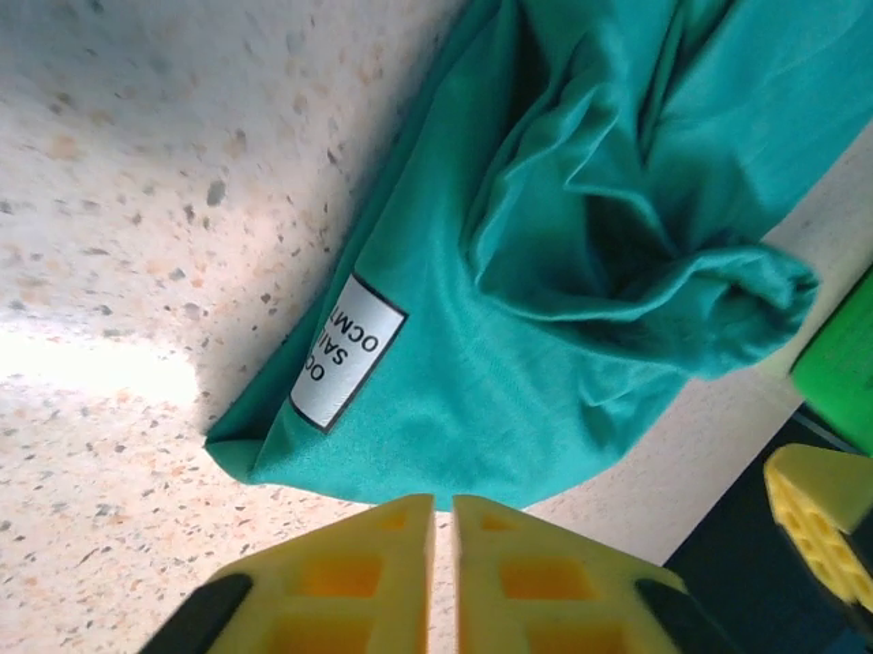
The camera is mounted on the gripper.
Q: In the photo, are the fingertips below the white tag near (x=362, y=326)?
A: Yes.
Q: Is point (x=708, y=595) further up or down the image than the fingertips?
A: Down.
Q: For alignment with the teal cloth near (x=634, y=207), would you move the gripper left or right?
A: Right.
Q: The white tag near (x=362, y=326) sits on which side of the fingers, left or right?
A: Left.
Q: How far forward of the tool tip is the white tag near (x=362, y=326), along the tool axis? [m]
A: 0.044m.
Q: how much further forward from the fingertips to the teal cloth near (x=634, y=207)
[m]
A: 0.080m.
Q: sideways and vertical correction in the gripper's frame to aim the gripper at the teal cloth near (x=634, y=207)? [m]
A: 0.053m to the right and 0.035m up.
